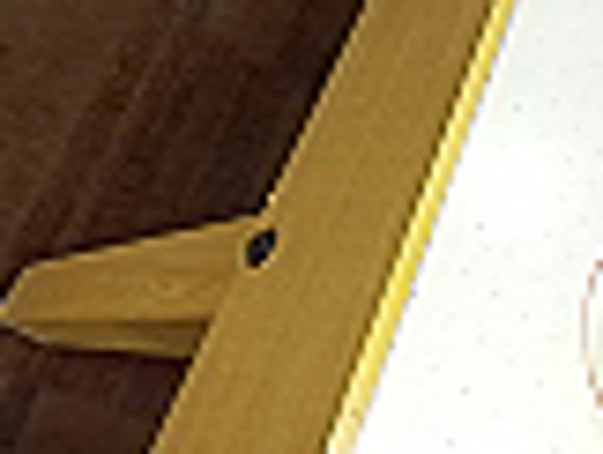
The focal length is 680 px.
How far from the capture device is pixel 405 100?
0.355m

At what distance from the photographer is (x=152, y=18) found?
3.689 feet

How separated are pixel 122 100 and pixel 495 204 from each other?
840 millimetres

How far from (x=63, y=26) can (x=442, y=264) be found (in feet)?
2.948

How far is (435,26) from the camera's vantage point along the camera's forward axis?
375 mm

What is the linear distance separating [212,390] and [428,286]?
121 millimetres

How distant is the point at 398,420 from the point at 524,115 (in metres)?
0.192

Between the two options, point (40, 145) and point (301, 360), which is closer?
point (301, 360)

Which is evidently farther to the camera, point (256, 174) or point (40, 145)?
point (256, 174)

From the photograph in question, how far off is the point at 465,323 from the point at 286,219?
12.0 centimetres

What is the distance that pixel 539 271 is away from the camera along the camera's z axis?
358 millimetres

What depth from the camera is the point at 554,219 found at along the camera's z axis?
373mm

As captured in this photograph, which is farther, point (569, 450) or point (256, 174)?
point (256, 174)

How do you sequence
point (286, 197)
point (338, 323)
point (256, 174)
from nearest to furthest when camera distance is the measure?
point (338, 323), point (286, 197), point (256, 174)

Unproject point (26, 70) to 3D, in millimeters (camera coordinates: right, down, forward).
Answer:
(-381, -220, 1015)

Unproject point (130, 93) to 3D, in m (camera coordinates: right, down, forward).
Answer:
(-0.258, -0.206, 1.088)

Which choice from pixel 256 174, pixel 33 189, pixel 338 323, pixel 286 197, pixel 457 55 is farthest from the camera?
pixel 256 174

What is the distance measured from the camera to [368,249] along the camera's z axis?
1.005 feet

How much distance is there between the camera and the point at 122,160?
3.494 feet

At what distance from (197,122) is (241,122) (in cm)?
7.9

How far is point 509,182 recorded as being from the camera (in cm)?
35.6

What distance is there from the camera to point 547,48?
15.72 inches

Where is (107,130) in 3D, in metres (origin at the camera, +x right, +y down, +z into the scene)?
(-0.284, -0.144, 1.062)
